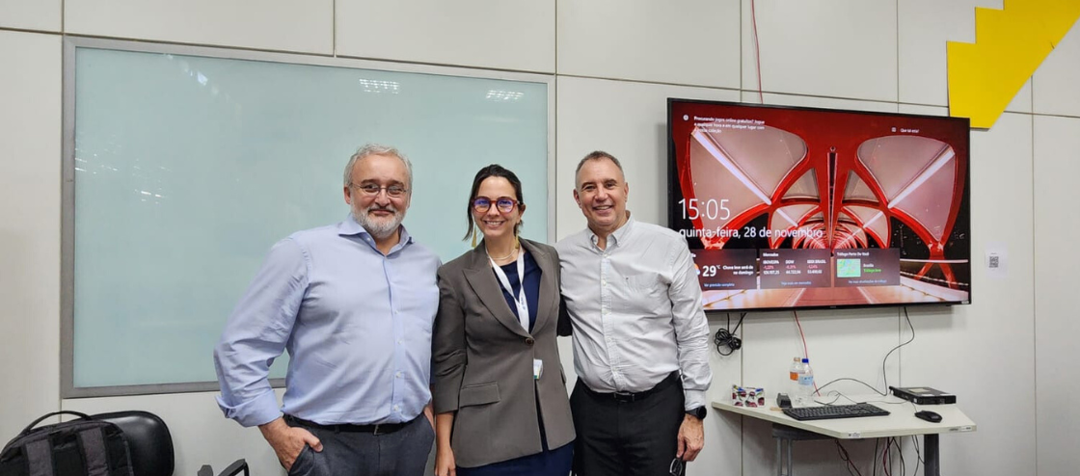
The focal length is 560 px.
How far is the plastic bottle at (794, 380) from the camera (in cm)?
301.8
